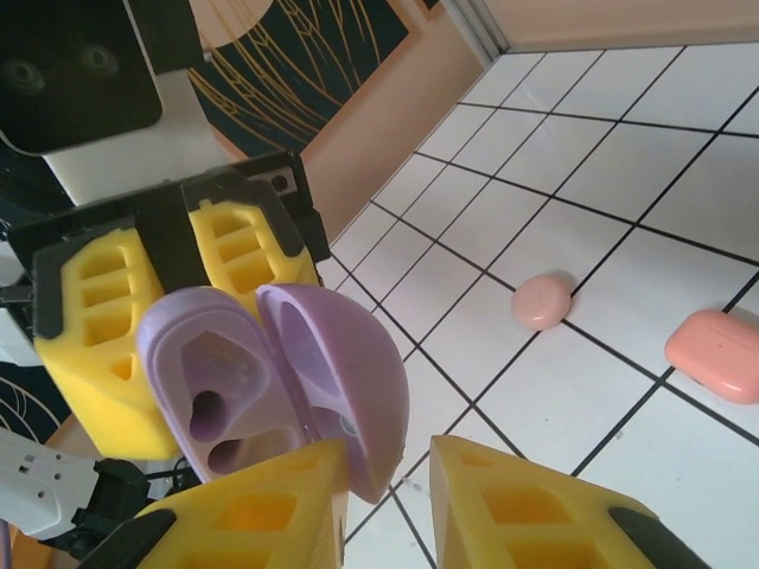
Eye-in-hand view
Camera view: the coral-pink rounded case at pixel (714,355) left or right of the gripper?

Right

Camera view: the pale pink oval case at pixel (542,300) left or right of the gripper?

Right

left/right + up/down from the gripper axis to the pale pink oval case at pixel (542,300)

Right by 12.9 centimeters, down by 10.4 centimeters

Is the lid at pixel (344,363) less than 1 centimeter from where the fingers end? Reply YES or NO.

NO

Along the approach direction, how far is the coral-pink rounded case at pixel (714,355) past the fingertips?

15.9 centimeters

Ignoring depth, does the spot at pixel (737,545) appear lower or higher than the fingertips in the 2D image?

Lower

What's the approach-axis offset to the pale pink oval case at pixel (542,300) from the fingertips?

26.7 centimeters

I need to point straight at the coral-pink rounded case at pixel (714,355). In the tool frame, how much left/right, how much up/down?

Right by 19.4 centimeters, down by 8.4 centimeters

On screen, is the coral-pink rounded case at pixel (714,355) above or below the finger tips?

Above

